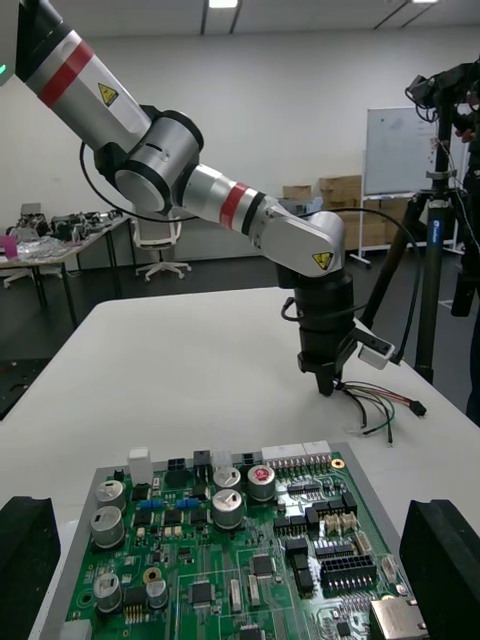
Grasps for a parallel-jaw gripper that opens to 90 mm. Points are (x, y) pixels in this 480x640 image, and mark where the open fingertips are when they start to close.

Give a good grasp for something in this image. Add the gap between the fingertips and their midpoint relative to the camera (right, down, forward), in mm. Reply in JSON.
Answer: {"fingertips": [[69, 597], [198, 594]], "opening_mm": 66, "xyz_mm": [-51, 139, 196]}

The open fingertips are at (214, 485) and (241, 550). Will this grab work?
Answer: No

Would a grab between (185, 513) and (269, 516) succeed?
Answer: Yes

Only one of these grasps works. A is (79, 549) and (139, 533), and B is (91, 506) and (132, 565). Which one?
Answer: A

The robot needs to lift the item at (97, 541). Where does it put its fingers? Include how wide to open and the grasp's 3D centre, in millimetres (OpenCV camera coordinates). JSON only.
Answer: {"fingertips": [[78, 546], [139, 522]], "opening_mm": 35, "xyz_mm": [-74, 126, 230]}

